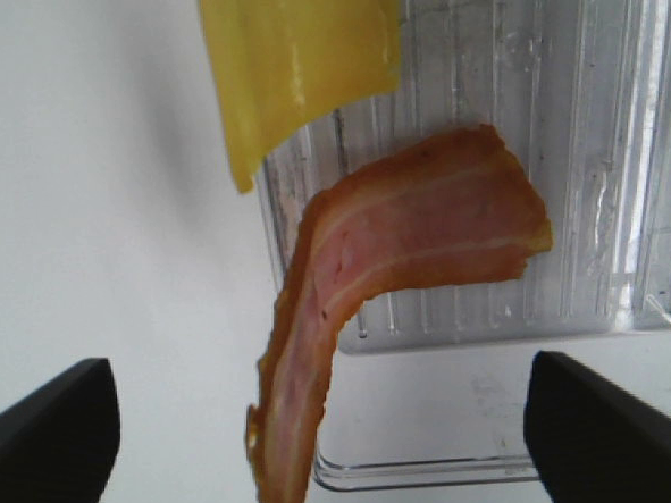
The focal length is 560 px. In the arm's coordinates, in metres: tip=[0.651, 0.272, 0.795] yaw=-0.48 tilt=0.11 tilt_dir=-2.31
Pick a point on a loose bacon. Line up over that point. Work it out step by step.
Loose bacon: at (403, 243)
Going straight down, the gripper lands at: (322, 335)
Error right in the picture: about 0.024 m
Error up in the picture: about 0.009 m
Picture right, in the arm's axes = (cos(yaw), sin(yaw)) = (cos(-0.48), sin(-0.48)) = (0.887, -0.462)
Picture up, in the arm's axes = (-sin(yaw), cos(yaw)) = (0.462, 0.887)
Move = error right * picture right + error up * picture up = 0.024 * (0.887, -0.462) + 0.009 * (0.462, 0.887) = (0.025, -0.003) m
Target = tip + move = (0.651, 0.272) + (0.025, -0.003) = (0.676, 0.269) m
Length of the move = sqrt(0.025^2 + (-0.003)^2) = 0.025 m
Lined up to begin with (within 0.02 m)? 0.025 >= 0.02, so no
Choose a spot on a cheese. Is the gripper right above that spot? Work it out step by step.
Cheese: at (291, 58)
Going straight down, the gripper lands at: (322, 335)
Error right in the picture: about -0.009 m
Error up in the picture: about 0.065 m
Picture right, in the arm's axes = (cos(yaw), sin(yaw)) = (cos(-0.48), sin(-0.48)) = (0.887, -0.462)
Picture up, in the arm's axes = (-sin(yaw), cos(yaw)) = (0.462, 0.887)
Move = error right * picture right + error up * picture up = -0.009 * (0.887, -0.462) + 0.065 * (0.462, 0.887) = (0.022, 0.062) m
Target = tip + move = (0.651, 0.272) + (0.022, 0.062) = (0.673, 0.334) m
Length of the move = sqrt(0.022^2 + 0.062^2) = 0.066 m
Lined up (within 0.02 m)? 0.066 >= 0.02, so no
